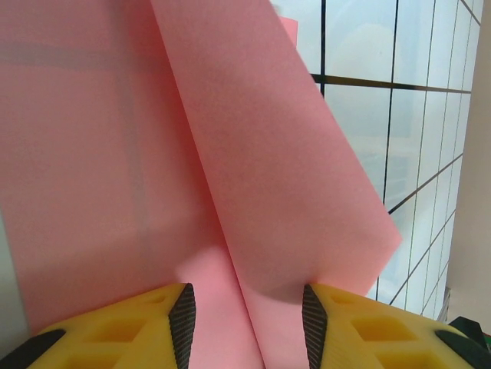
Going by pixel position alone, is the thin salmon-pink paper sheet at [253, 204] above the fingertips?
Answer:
Yes.
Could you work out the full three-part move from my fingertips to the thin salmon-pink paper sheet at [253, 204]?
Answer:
Move the gripper 0.1 cm to the right, 2.8 cm up and 0.8 cm forward.
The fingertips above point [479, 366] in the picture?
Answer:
Yes.
